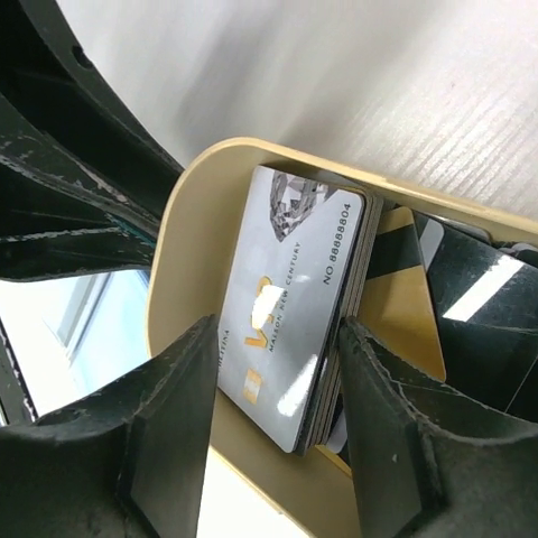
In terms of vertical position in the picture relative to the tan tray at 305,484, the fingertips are further up.
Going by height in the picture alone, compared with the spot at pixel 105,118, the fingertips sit lower.
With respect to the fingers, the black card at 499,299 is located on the right.
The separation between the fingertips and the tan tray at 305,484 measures 5.5 centimetres.
